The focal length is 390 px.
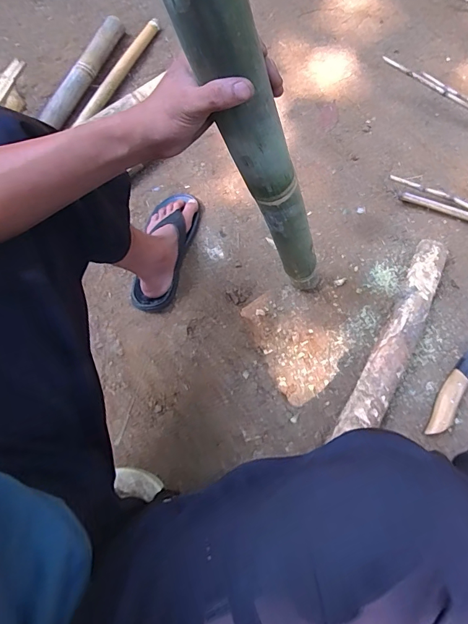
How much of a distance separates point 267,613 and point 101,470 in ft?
0.748

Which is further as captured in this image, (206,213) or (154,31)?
(154,31)

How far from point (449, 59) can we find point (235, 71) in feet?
3.494

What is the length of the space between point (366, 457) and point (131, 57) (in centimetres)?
124.6

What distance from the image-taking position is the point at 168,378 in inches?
32.18

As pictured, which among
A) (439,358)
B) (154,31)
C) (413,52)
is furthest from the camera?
(154,31)

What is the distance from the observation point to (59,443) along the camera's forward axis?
477 mm

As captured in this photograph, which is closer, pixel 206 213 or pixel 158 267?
pixel 158 267

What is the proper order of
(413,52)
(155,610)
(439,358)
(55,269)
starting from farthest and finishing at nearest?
(413,52) → (439,358) → (55,269) → (155,610)

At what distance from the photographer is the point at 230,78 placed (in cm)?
27.6

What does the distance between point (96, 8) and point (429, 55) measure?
1150 mm

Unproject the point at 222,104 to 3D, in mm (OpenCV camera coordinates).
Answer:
(-10, -168, 285)

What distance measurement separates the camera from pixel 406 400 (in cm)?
73.9

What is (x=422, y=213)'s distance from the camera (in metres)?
0.802

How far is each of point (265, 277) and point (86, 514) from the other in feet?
1.670

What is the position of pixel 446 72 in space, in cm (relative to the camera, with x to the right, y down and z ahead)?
(61.8, -69.4, 92.6)

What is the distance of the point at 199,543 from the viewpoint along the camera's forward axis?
39.7 cm

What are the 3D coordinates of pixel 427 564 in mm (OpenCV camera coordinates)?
(136, 167, 296)

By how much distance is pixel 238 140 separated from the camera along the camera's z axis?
0.347m

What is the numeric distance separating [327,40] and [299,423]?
3.592 feet

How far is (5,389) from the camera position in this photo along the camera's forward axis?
45.6 cm

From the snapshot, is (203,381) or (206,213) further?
(206,213)

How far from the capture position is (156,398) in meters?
0.817
